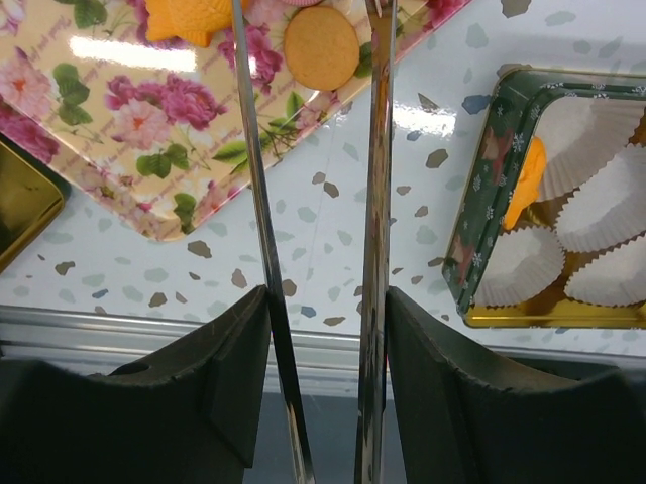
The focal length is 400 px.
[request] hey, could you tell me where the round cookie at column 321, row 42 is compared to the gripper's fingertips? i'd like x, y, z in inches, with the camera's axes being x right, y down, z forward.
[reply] (-0.1, -5.1, 2.5)
